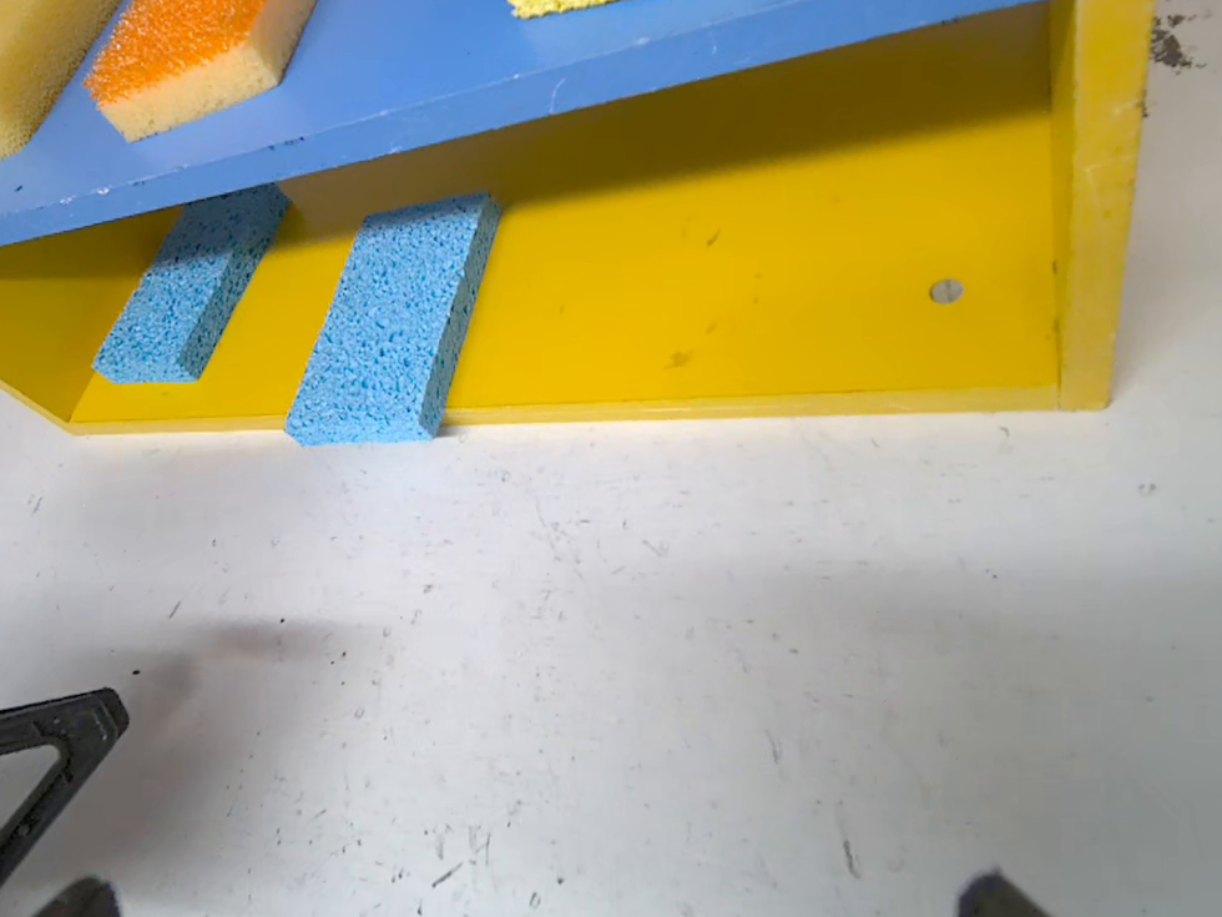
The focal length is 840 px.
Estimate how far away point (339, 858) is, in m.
0.284
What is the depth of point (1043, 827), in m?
0.203
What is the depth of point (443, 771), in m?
0.283
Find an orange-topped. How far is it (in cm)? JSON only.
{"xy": [206, 36], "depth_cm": 25.1}
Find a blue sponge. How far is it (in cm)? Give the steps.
Location: (405, 297)
Edge pixels: (357, 442), (426, 205)
Size in pixels = √((426 − 357)² + (442 − 205)²) = 247 px
True size ≈ 11.6 cm
Depth = focal length × true size ÷ size in pixels = 840 × 11.6 ÷ 247 = 39.4 cm
